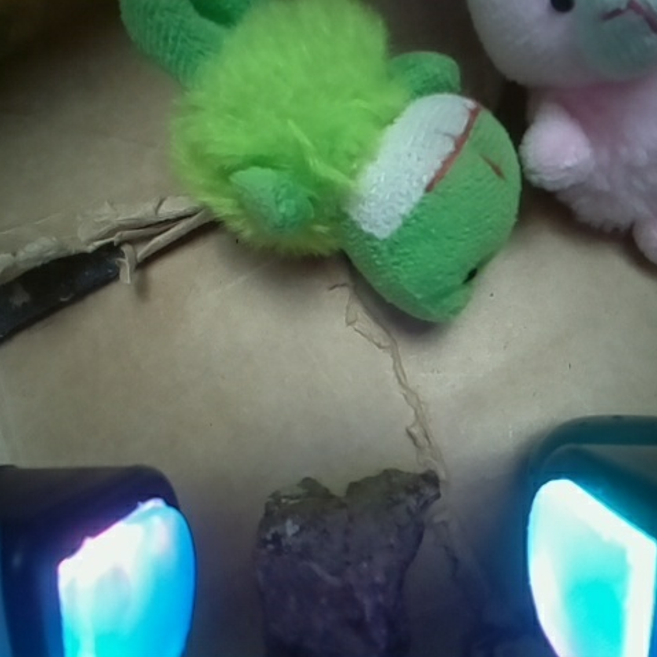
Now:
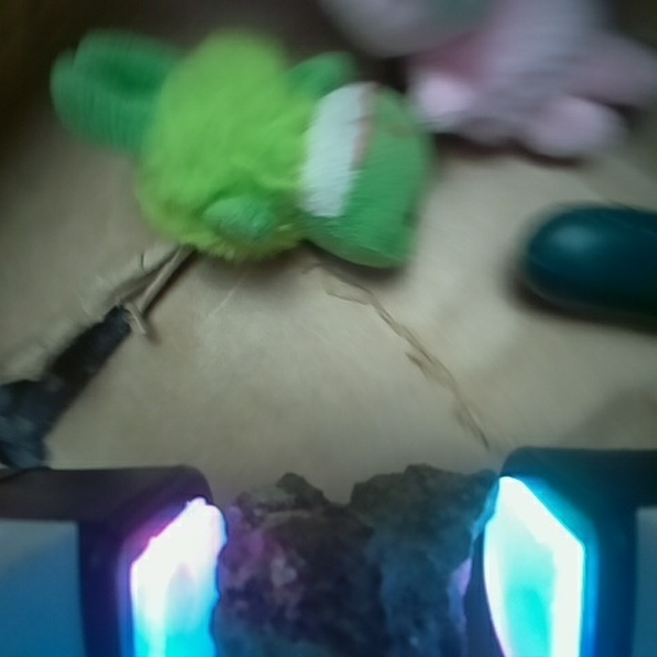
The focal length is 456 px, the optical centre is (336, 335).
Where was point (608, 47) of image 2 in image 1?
out of view
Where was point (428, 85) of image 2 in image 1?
[549, 128]
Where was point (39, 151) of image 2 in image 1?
[111, 55]
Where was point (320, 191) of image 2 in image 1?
[378, 202]
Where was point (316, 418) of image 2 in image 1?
[277, 454]
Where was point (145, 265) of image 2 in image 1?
[159, 211]
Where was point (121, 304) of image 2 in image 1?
[119, 242]
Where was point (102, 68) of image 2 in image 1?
out of view
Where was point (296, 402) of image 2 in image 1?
[262, 426]
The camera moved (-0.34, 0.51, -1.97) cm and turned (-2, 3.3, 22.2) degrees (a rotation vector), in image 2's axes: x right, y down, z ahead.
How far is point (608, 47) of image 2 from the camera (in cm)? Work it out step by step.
In image 1: out of view, so can't triangulate
Depth ≈ 9.9 cm
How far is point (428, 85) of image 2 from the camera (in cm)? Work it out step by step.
In image 1: (549, 128)
Lens distortion: too large to triangulate
Depth ≈ 9.5 cm
